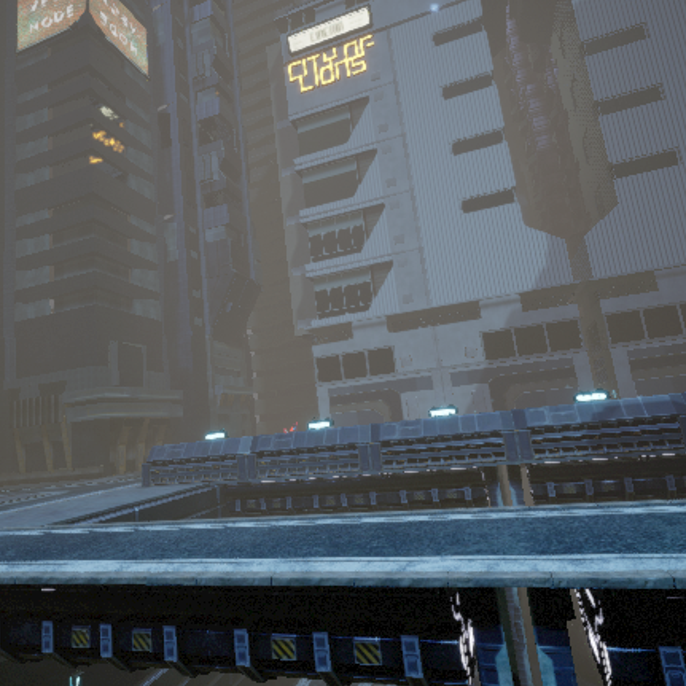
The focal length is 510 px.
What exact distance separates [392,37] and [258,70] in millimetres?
30432

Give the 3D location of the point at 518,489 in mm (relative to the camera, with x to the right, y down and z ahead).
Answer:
(6933, 5852, 21293)

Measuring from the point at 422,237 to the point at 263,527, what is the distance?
137 feet

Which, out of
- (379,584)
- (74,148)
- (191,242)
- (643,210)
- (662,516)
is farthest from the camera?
(191,242)

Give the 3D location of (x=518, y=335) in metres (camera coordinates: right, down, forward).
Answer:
(15.18, -0.78, 46.29)

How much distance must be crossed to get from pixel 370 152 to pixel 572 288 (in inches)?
932

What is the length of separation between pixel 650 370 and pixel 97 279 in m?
44.9

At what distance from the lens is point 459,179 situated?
4923cm

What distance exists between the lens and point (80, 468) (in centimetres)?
3689

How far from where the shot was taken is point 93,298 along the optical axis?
130 ft

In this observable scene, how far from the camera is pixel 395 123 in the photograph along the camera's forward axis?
5169 centimetres

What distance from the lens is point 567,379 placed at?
44.6 meters

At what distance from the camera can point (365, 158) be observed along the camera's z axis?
173ft

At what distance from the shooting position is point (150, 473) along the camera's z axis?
25.4 m

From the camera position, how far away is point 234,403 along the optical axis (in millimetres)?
50258

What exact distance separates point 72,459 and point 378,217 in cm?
3524

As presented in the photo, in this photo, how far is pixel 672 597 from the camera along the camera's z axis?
6547 mm

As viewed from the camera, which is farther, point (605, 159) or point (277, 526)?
point (605, 159)

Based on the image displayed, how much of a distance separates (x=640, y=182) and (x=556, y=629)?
155ft

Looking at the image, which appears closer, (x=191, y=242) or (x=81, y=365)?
(x=81, y=365)

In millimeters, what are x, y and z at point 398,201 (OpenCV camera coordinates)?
(5301, -14050, 50603)

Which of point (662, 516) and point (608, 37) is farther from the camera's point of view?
point (608, 37)

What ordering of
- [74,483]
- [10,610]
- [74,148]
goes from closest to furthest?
[10,610], [74,483], [74,148]
